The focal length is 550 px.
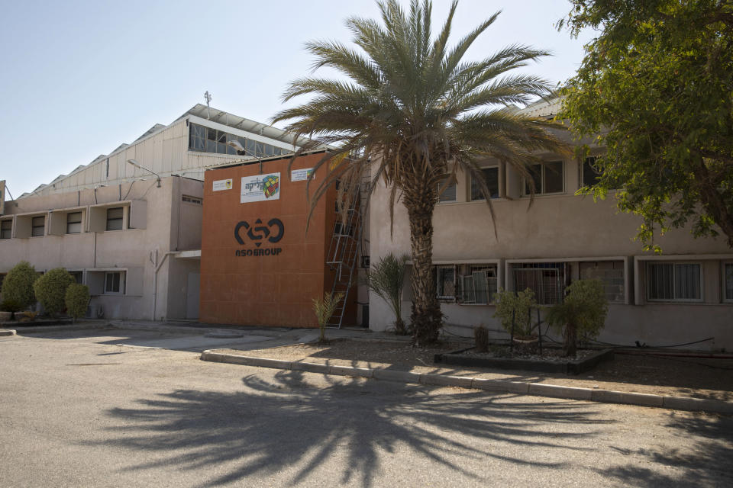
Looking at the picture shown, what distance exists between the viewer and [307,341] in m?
15.6

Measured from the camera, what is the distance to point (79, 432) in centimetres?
607

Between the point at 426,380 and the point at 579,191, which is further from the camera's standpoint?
the point at 579,191

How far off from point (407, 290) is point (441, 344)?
415 centimetres

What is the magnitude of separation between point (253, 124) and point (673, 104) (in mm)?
37797

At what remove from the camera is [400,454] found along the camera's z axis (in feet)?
17.4

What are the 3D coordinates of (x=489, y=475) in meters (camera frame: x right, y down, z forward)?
(1.05, 1.98, 4.72)

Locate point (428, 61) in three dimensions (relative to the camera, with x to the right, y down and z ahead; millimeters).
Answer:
(1449, -4259, 12883)

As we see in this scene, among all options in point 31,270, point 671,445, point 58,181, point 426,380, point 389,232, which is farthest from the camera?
point 58,181

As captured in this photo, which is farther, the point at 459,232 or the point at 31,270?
the point at 31,270

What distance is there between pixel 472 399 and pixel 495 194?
9.38 meters

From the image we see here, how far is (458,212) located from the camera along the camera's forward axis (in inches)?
670

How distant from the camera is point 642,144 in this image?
9.41 metres

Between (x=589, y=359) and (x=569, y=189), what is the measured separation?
6.18 meters

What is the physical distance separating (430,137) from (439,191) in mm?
2646

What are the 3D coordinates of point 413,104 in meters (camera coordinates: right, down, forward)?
(1.07, -3.20, 12.64)

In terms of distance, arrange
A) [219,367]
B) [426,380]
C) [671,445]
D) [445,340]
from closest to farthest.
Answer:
[671,445] → [426,380] → [219,367] → [445,340]

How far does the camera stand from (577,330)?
1141 centimetres

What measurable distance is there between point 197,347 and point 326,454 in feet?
35.5

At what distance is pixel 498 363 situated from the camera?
10680 mm

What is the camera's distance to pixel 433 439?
229 inches

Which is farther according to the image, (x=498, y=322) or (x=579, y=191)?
(x=498, y=322)

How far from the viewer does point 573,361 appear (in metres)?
10.2
